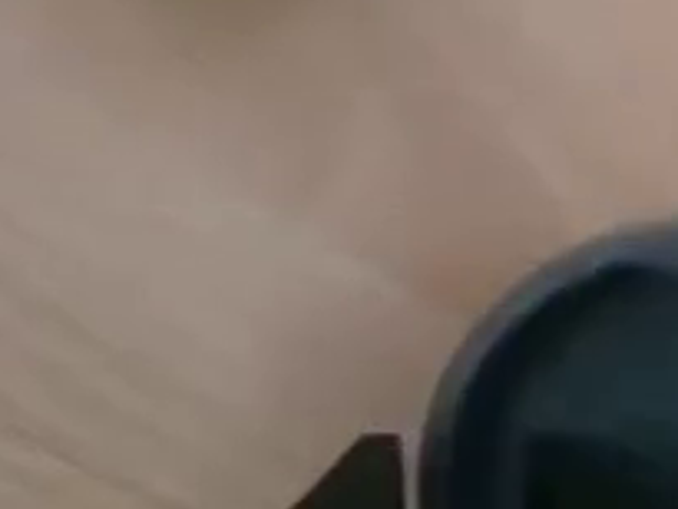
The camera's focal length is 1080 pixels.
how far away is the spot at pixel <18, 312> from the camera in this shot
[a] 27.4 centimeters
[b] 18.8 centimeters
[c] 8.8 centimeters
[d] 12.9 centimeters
[d]
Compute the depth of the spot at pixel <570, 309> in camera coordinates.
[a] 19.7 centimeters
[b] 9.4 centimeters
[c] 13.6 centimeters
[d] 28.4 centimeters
[c]
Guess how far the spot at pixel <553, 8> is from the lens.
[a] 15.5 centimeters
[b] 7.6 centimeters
[a]
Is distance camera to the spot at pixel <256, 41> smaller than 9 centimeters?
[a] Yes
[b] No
[b]
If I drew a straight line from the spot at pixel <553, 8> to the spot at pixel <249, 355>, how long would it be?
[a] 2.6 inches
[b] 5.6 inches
[a]
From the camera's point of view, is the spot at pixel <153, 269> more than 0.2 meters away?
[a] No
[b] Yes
[a]
